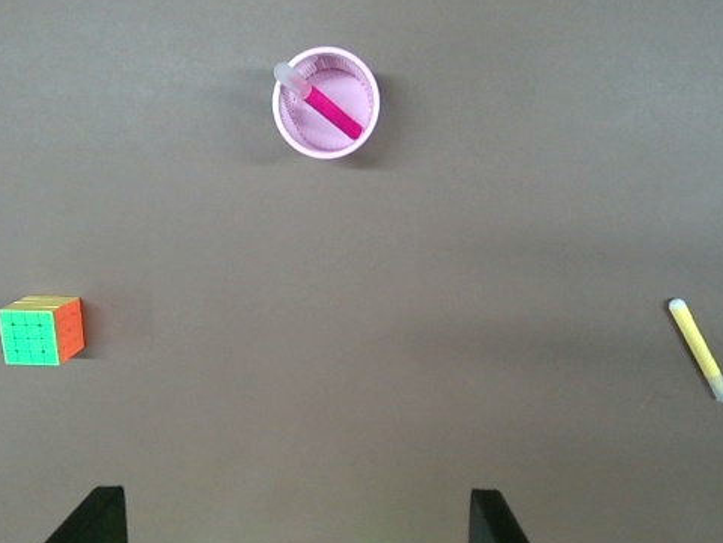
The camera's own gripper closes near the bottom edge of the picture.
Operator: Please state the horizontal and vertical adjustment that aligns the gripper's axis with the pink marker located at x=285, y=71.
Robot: 2.9 centimetres left / 22.0 centimetres up
